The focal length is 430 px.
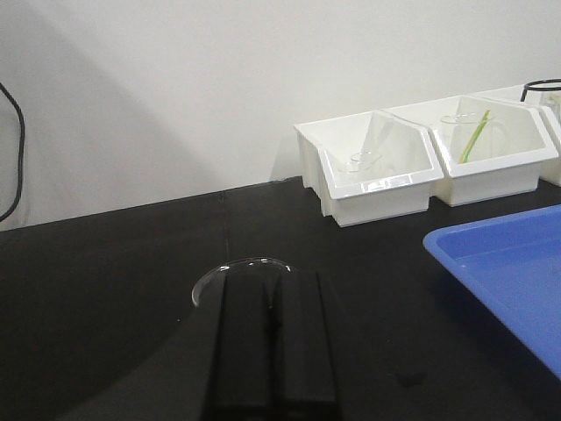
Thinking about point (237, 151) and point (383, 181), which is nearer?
point (383, 181)

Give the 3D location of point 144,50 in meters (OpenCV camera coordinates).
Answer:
(-0.221, -0.245, 0.740)

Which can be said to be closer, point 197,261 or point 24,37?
point 197,261

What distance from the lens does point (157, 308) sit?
485 mm

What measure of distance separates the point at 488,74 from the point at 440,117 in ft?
0.518

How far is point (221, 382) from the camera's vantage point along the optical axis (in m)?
0.075

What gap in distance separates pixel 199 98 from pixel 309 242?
36.0 centimetres

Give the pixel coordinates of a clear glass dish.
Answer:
(213, 275)

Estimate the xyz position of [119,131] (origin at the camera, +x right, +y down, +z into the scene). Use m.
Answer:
(-0.276, -0.112, 0.776)

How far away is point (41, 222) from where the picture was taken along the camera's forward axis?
2.647 ft

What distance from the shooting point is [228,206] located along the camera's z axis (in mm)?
744

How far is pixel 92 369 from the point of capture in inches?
16.07

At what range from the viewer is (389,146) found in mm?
685

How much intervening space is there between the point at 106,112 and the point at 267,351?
760mm

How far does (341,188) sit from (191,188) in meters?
0.360

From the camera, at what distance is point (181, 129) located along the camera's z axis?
0.789 m

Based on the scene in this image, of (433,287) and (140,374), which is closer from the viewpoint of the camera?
(140,374)

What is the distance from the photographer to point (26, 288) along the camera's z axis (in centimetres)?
57.6
